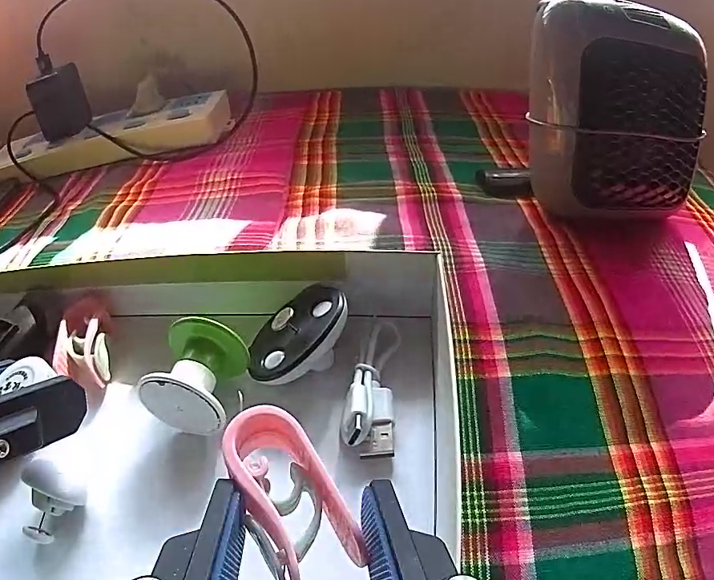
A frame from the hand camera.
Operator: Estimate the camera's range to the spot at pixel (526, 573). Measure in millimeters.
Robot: 130 millimeters
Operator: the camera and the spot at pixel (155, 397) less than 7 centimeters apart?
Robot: no
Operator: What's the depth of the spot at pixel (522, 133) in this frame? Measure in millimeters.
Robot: 382 millimeters
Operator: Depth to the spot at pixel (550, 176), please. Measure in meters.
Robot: 0.259 meters
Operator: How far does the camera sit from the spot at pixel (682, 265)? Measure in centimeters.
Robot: 25.0 centimeters
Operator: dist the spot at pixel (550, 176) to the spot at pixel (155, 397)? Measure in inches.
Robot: 9.1 inches
